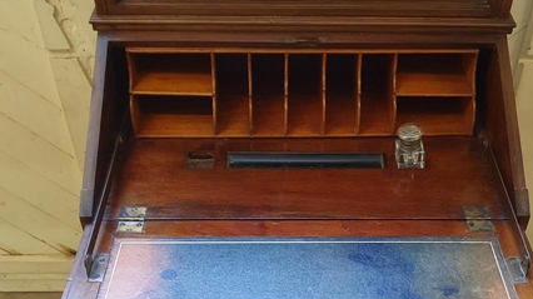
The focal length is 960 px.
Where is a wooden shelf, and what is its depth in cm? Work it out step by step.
Position in the image: (170, 74)
Endpoints: (130, 71), (212, 75)
Apparent size = sqrt((212 - 130)**2 + (75 - 71)**2) = 82 px
Real size ~ 13.2 cm
Distance = focal length * real size / apparent size = 960 * 13.2 / 82 = 154.5 cm
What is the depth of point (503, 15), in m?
1.49
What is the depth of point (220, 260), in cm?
141.1
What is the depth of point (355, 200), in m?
1.50
